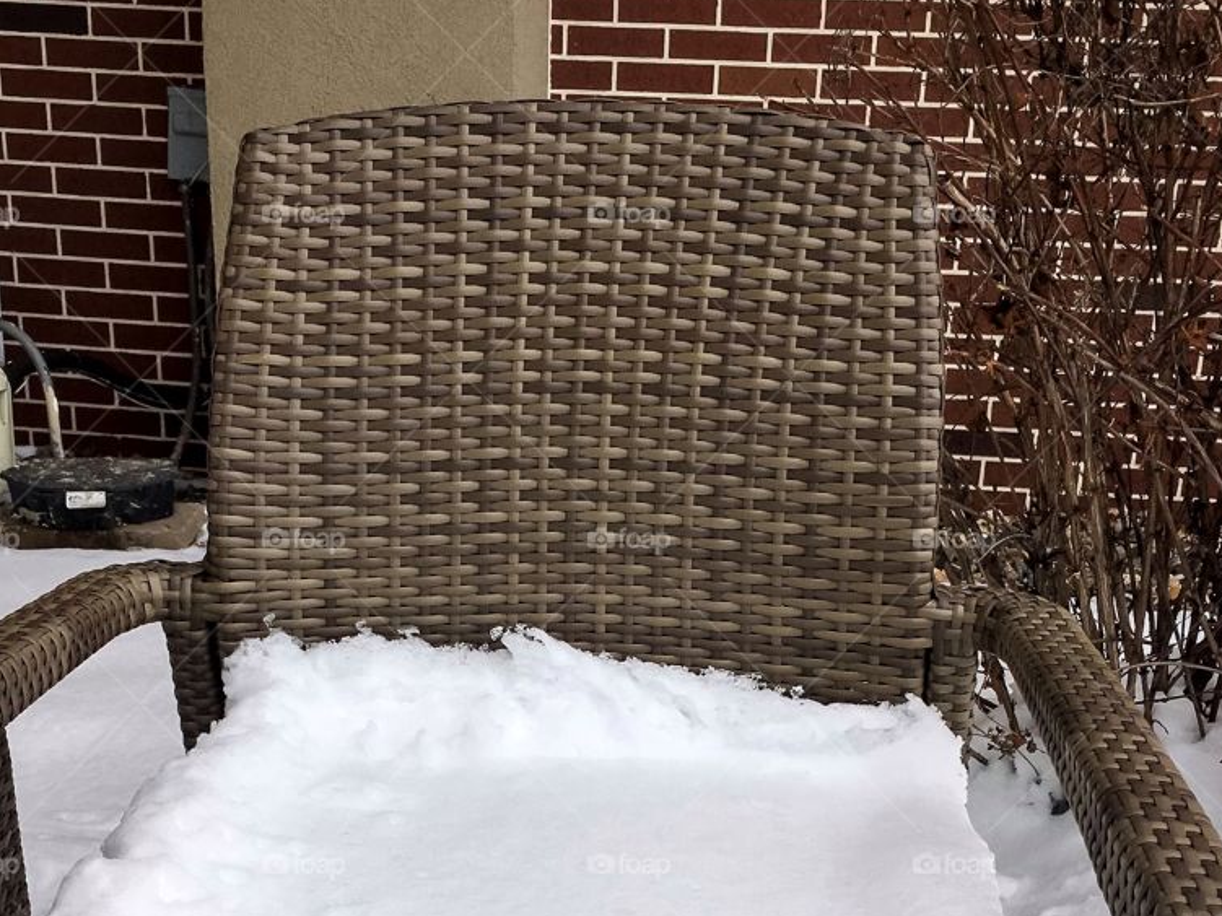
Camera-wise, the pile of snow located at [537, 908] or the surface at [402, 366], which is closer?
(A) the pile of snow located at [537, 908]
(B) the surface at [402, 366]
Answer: A
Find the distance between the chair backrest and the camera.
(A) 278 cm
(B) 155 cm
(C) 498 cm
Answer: B
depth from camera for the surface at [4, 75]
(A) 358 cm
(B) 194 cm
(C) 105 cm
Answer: A
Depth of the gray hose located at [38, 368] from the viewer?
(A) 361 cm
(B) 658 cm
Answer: A
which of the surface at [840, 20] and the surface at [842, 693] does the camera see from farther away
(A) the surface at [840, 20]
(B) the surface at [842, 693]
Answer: A
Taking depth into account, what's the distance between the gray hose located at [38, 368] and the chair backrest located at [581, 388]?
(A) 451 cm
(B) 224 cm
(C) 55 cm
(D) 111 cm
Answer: B
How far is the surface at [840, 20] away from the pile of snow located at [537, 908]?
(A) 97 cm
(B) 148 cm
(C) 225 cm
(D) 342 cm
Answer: C
